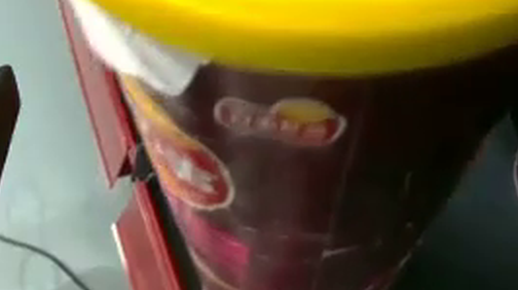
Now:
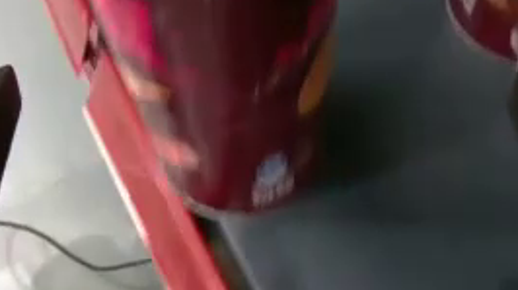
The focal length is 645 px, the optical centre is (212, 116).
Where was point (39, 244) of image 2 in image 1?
[52, 269]
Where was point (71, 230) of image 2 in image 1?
[86, 259]
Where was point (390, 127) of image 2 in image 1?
out of view
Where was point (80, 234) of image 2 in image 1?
[95, 265]
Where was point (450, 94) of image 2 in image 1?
[511, 285]
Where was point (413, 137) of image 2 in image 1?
out of view
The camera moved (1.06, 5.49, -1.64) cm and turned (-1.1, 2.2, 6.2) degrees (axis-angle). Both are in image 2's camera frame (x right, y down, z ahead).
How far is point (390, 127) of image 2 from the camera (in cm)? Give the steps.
Match in image 1: out of view, so can't triangulate
Estimated depth ≈ 25.6 cm
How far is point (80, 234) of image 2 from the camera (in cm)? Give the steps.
Match in image 1: (95, 265)
Lens distortion: small
Without the rotation = (95, 265) rotated by (1.1, -2.2, -6.2) degrees = (86, 266)
Disparity in y = 266 − 234 = 32 px
Pixels from centre = 266 − 116 = 150 px
Depth = (focal length × move down − pixels from centre × move ahead) / disparity = (645 × 5.49 − 150 × (-1.64)) / 32 = (3541.05 − (-246)) / 32 = 3787.05 / 32 = 118.3 cm
